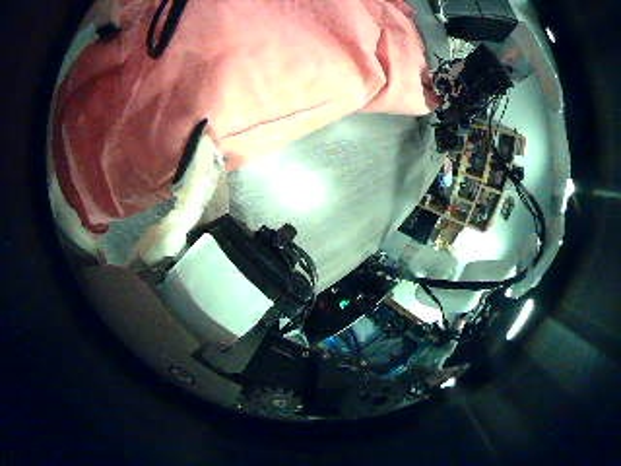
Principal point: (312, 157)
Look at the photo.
### How far off is the surface at column 284, row 148 from whoever took this picture, in millimeters?
130

### How far off is the surface at column 231, row 200 from whoever took this picture, in millimeters?
114

### How far off is the surface at column 381, row 156 from whoever took this picture, in millimeters?
215

### How far off is the surface at column 295, row 121 from whoever took this picture, in millimeters?
108

